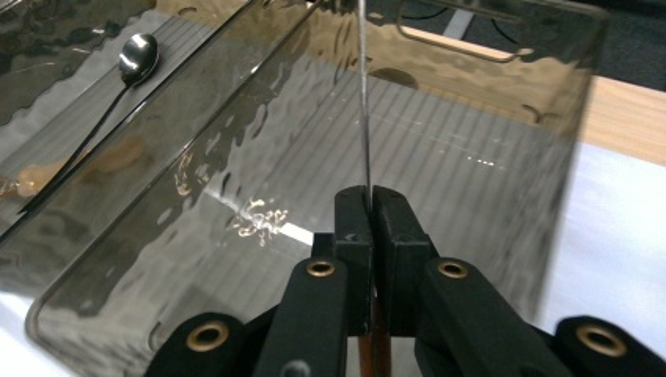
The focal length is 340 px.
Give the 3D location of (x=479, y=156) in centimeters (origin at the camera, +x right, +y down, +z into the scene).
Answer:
(9.8, -2.1, 22.7)

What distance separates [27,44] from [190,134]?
0.521 feet

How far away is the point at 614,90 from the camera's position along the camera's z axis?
0.258 meters

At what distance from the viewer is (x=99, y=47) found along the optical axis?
28.6cm

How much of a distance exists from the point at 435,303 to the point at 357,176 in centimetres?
16.6

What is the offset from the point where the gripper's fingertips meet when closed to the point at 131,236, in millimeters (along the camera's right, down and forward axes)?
(-96, 14, 34)

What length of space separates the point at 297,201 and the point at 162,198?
8.5cm

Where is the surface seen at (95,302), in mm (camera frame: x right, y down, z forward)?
(-99, 48, 141)

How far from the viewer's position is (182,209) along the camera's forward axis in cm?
17.1

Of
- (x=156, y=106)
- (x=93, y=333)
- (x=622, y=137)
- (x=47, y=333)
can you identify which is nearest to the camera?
(x=47, y=333)

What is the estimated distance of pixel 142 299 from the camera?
0.557 ft

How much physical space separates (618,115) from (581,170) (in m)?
0.070

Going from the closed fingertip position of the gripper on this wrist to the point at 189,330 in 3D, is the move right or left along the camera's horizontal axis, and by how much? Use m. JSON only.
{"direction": "left", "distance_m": 0.033}

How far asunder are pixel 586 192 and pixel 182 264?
24.5cm

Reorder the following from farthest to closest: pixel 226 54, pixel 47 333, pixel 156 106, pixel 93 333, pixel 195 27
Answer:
1. pixel 195 27
2. pixel 226 54
3. pixel 156 106
4. pixel 93 333
5. pixel 47 333

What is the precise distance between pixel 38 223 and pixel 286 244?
11.7cm

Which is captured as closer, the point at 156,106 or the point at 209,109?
the point at 156,106

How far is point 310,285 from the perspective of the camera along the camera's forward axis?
0.209ft

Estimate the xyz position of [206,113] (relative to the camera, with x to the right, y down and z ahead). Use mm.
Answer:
(-78, -46, 211)

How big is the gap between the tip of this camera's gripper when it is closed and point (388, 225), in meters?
0.031

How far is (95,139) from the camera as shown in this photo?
0.258 m

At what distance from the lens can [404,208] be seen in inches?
3.56

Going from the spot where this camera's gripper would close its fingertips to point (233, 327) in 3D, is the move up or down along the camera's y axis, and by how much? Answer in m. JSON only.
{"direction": "down", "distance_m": 0.017}

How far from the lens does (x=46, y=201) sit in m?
0.144

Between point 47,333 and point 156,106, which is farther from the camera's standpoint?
point 156,106

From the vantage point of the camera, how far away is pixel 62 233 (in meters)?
0.156

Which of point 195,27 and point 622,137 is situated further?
point 195,27
